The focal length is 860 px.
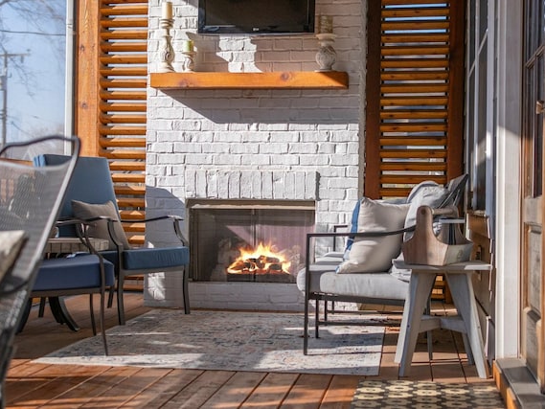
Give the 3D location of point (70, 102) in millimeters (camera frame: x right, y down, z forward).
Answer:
(-1602, -805, 6780)

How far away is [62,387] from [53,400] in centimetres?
25

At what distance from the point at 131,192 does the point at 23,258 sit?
474 cm

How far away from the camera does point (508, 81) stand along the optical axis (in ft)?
11.9

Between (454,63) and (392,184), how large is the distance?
3.25 ft

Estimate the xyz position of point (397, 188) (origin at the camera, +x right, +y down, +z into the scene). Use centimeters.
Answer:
(93, -12, 640)

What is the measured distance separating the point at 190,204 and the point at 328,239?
1.04m

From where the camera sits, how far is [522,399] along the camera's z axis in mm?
2808

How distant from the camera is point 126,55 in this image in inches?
266

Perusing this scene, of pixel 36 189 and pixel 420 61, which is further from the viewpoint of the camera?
pixel 420 61

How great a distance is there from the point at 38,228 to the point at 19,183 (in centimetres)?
23

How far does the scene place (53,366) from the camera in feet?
12.9

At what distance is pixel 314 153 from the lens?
5.98m

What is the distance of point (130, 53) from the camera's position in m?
6.80

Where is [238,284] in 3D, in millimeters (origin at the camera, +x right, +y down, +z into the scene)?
(-244, 570, 6079)

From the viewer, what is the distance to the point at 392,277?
13.5ft

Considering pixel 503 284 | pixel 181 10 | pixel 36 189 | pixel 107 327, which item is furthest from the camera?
pixel 181 10

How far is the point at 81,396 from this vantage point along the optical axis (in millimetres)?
3342

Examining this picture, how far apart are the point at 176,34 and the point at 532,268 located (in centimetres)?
366

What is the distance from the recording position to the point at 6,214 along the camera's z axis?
86.5 inches

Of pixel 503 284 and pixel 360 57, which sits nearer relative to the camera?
pixel 503 284

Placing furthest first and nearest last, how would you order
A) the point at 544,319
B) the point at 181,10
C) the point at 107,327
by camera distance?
the point at 181,10, the point at 107,327, the point at 544,319

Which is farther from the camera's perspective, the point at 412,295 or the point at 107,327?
the point at 107,327
